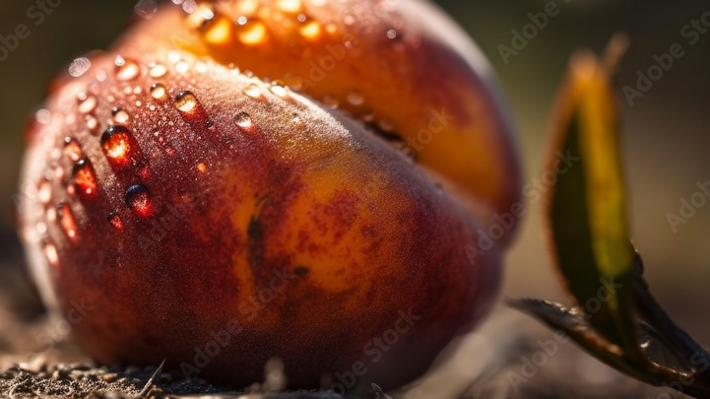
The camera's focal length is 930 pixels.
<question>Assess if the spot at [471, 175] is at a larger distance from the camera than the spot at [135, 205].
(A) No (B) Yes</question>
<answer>(B) Yes</answer>
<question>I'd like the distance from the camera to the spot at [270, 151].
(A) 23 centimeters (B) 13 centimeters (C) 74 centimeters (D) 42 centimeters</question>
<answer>(B) 13 centimeters</answer>
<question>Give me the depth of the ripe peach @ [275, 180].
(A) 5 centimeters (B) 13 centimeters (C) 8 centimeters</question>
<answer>(B) 13 centimeters</answer>
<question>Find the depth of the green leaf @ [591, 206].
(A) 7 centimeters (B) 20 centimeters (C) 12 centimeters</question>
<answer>(C) 12 centimeters</answer>
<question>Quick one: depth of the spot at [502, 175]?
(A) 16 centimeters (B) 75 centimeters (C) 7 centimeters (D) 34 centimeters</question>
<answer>(A) 16 centimeters</answer>
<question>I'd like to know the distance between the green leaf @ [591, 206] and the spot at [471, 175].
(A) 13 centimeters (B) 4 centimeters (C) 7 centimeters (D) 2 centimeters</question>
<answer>(B) 4 centimeters</answer>
